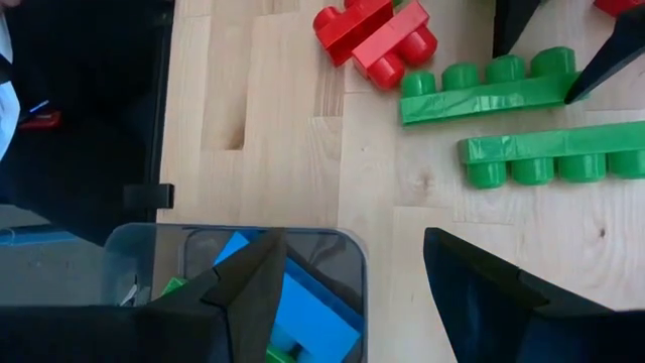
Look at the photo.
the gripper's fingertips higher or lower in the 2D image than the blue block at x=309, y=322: Higher.
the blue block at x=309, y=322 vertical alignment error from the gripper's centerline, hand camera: Down 129 mm.
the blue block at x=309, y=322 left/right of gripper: Left.
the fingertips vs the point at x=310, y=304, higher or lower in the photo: Higher.
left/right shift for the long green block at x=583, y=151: Right 163 mm.
